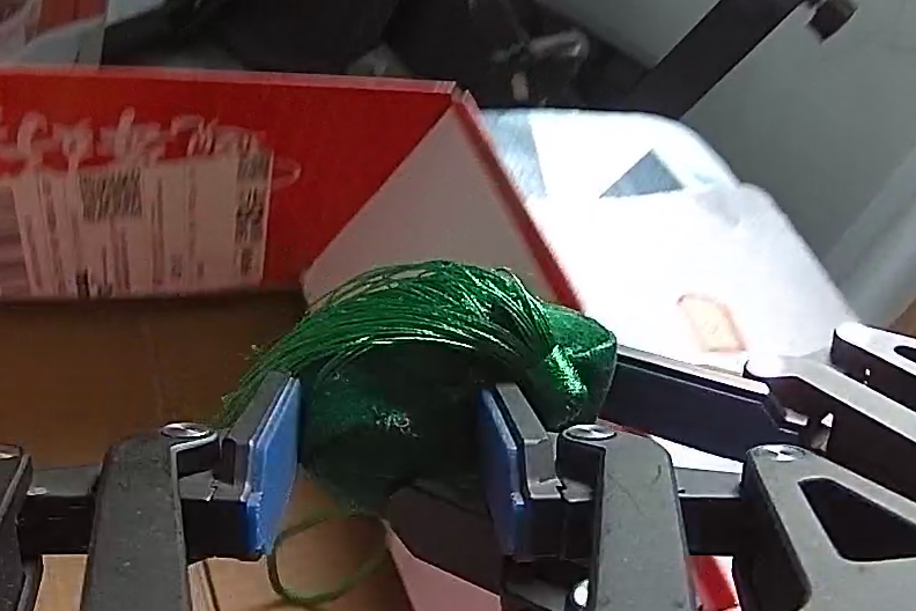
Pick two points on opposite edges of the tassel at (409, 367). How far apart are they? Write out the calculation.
Real span ≈ 4.3 cm
Edge pixels: (369, 271), (456, 476)
Span in the image = √((456 - 369)² + (476 - 271)²) = 223 px
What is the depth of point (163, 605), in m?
0.066
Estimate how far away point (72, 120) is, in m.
0.297
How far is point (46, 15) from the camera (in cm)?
94.7
